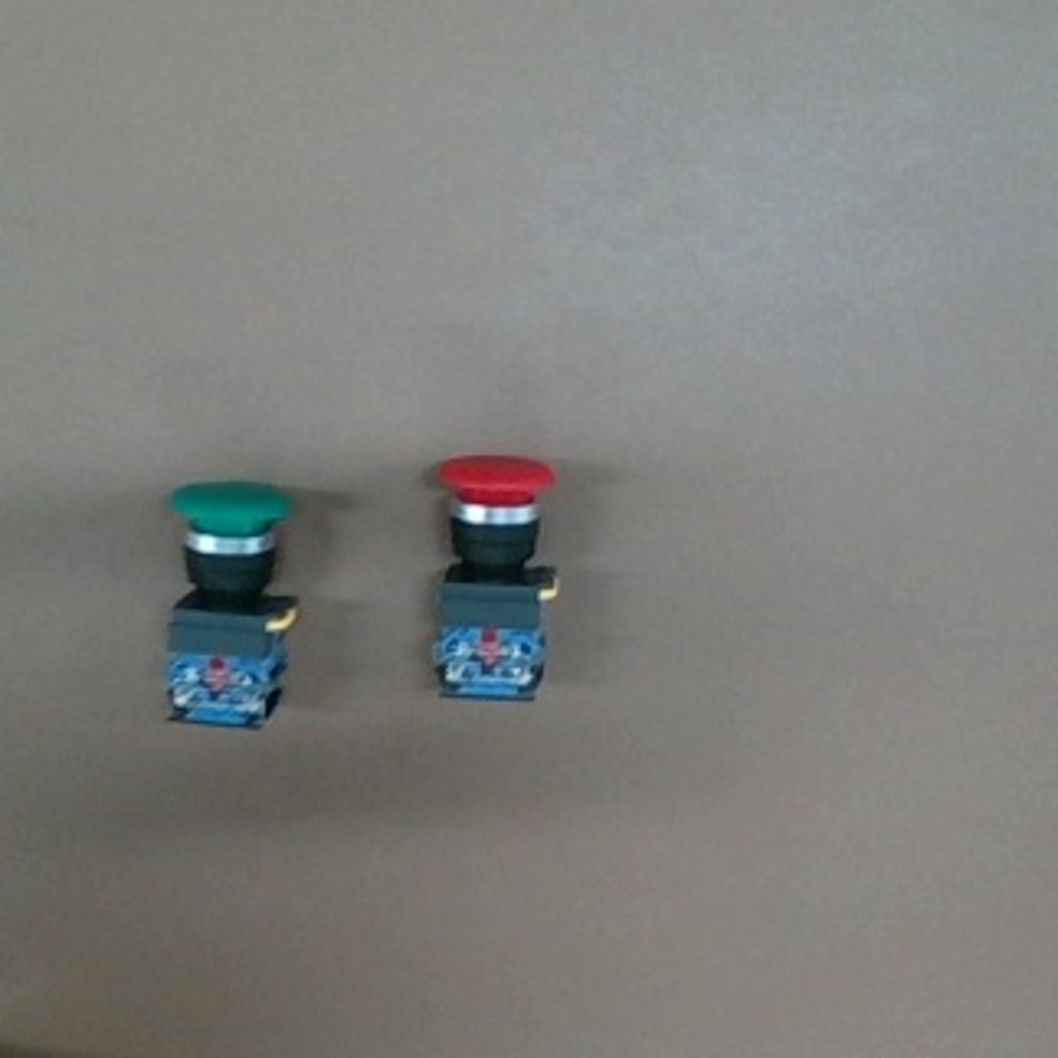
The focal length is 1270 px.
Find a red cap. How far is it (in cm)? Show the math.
Position in the image: (483, 476)
Opposite edges: (440, 481), (551, 481)
Span in pixels = 551 − 440 = 111 px
Actual span ≈ 3.6 cm
Distance = focal length × actual span ÷ span in pixels = 1270 × 3.6 ÷ 111 = 41.2 cm
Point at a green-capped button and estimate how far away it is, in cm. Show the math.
Position in the image: (211, 506)
Opposite edges: (175, 509), (289, 509)
Span in pixels = 289 − 175 = 114 px
Actual span ≈ 3.6 cm
Distance = focal length × actual span ÷ span in pixels = 1270 × 3.6 ÷ 114 = 40.1 cm
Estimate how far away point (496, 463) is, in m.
0.424
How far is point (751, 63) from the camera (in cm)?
40.3
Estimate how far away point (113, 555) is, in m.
0.437
